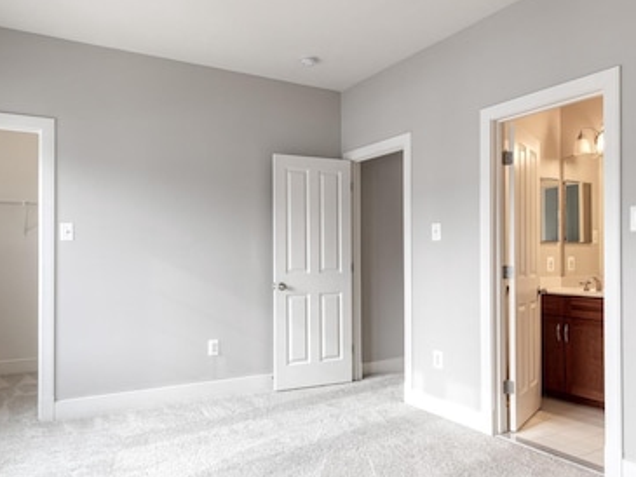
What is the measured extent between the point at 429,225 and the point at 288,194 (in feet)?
4.00

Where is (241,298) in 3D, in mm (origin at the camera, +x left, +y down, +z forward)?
(642, 497, 4189)

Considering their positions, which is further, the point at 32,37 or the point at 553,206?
the point at 553,206

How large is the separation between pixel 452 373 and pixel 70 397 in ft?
8.72

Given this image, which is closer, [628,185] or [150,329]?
[628,185]

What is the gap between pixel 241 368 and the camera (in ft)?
13.6

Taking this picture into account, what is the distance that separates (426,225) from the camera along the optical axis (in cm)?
380

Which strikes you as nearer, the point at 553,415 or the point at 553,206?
the point at 553,415

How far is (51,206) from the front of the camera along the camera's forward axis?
3.44 metres

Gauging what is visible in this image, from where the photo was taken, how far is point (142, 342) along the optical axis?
12.3ft

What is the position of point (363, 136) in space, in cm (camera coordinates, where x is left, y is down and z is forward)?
(-38, -88, 451)

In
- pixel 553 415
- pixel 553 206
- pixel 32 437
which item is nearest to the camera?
pixel 32 437

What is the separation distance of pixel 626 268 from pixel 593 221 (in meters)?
2.19

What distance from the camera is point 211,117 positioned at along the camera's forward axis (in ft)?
13.5

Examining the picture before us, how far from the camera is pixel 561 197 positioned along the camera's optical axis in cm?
456

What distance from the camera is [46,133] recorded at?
136 inches

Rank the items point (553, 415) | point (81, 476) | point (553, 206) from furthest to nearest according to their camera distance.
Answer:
1. point (553, 206)
2. point (553, 415)
3. point (81, 476)

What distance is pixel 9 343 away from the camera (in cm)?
473

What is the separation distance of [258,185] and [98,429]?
2205 mm

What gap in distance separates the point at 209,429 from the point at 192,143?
2144mm

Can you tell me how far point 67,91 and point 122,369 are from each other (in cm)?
204

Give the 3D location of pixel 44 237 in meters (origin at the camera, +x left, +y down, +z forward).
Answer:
(1.87, -0.01, 3.40)

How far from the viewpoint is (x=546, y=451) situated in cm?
302
